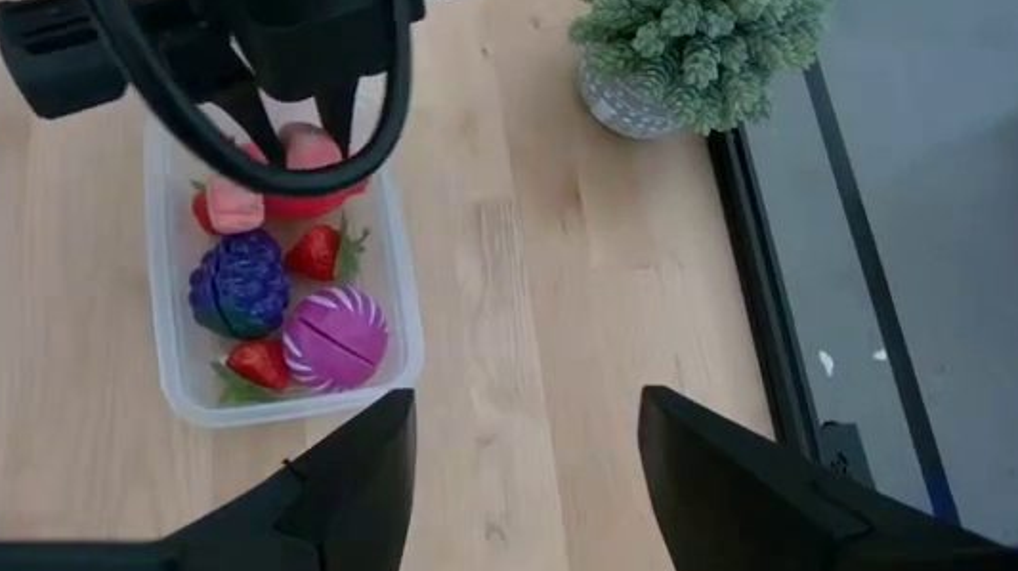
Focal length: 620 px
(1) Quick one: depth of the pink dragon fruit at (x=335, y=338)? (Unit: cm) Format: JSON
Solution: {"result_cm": 30.4}
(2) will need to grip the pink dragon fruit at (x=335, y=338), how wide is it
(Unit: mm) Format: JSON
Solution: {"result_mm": 51}
